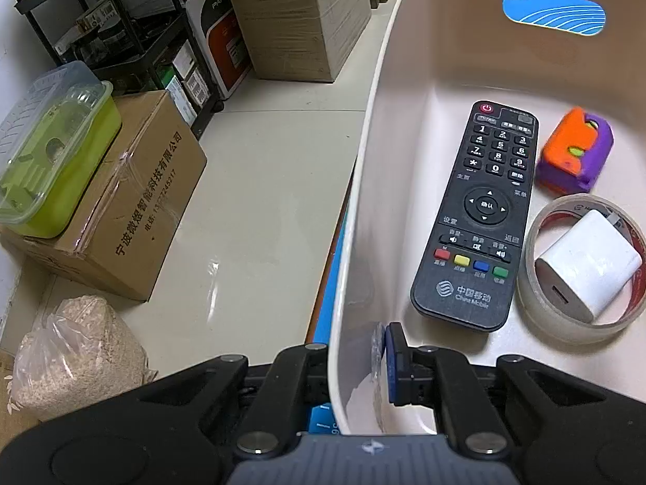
Sorting the black remote control and the white charger block near (x=588, y=266) by pixel x in ascending order, which comes first, the white charger block near (x=588, y=266) or the black remote control?
the black remote control
Which direction, left or right as seen by the camera, moves the white charger block near (x=588, y=266) horizontally farther from the black remote control?
right
